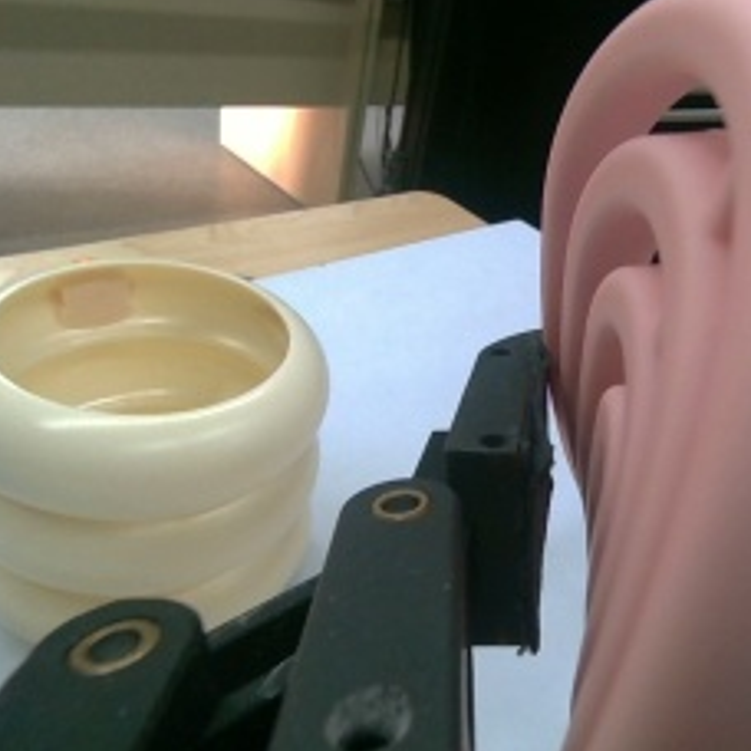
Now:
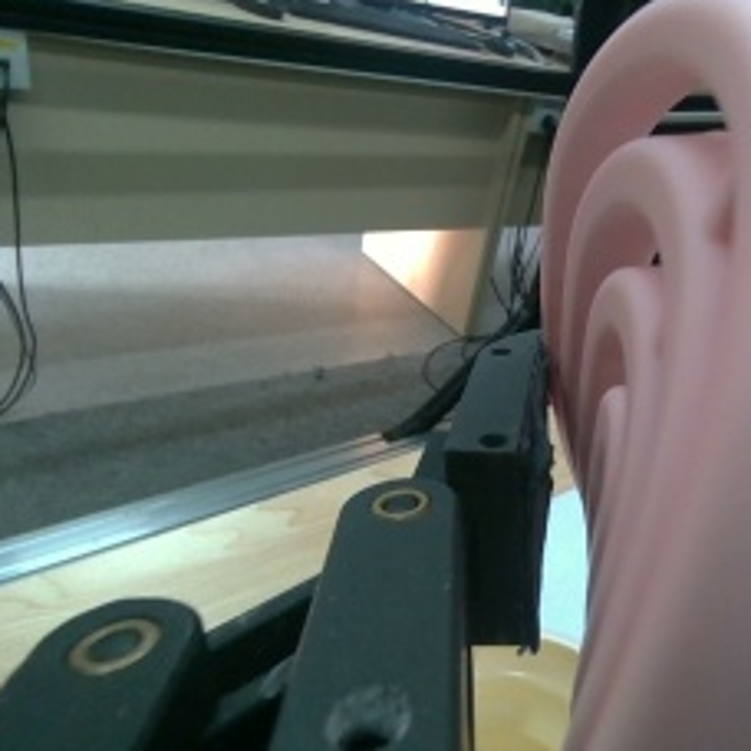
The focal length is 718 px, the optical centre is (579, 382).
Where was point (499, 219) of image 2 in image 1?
[360, 95]
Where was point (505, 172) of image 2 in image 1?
[363, 43]
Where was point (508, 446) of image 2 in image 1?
on the gripper
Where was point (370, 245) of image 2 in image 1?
[227, 135]
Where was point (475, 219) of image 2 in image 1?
[333, 95]
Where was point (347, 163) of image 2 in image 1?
[176, 23]
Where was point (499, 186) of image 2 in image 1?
[357, 58]
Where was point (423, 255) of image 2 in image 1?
[283, 141]
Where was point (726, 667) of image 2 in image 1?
moved
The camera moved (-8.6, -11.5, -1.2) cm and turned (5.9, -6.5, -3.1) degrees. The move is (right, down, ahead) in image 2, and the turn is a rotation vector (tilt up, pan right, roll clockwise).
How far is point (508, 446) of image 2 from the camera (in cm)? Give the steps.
Match in image 1: it moves with the camera, so can't triangulate
Estimated depth ≈ 8.2 cm
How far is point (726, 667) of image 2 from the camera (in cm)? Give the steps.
Match in image 1: it moved, so can't triangulate
Estimated depth ≈ 4.3 cm
